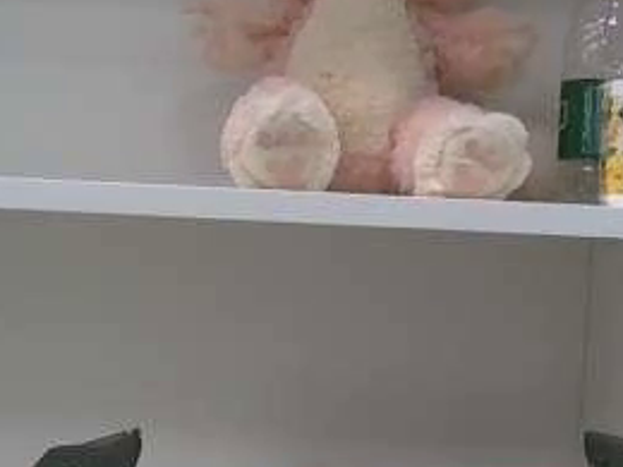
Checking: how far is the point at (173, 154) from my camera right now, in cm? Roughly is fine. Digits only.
76
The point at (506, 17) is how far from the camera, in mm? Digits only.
653
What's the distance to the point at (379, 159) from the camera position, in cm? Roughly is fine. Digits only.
62
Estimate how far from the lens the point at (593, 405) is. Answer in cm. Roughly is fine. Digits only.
73
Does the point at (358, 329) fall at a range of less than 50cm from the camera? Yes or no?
no
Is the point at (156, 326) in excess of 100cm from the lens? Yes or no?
no
